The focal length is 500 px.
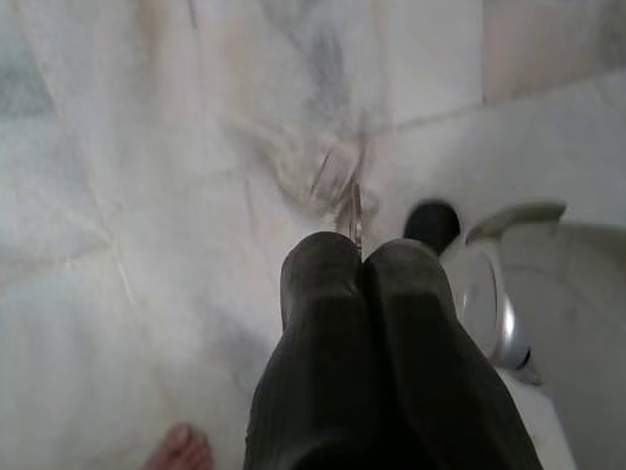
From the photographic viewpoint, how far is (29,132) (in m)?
0.61

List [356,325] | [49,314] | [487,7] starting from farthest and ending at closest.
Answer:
[49,314] > [487,7] > [356,325]

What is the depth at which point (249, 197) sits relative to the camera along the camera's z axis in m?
0.62

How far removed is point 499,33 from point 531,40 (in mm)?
39

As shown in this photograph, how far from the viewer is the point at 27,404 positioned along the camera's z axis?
0.66 m

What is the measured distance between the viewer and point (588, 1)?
57.1 centimetres

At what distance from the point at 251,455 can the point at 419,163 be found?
0.57m

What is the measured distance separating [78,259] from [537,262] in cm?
58.2

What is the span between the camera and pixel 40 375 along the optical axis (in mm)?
657

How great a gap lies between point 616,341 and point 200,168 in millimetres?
530

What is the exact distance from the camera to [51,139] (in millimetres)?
607

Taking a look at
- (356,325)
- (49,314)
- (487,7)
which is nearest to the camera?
(356,325)

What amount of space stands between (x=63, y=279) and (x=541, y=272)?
0.60 metres

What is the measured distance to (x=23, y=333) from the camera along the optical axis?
2.131ft

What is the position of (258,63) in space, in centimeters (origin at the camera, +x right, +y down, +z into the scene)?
(-6.6, -20.7, 59.4)

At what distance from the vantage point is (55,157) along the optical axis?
2.002 ft

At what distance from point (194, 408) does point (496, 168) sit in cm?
50.4

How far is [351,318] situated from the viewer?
0.07 meters

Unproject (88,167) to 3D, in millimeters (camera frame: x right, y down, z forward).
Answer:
(-281, -84, 612)

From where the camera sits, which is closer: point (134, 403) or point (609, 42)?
point (609, 42)

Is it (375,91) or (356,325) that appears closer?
(356,325)

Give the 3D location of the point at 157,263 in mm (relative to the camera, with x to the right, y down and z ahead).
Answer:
(-201, 37, 632)

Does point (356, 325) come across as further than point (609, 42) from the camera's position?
No
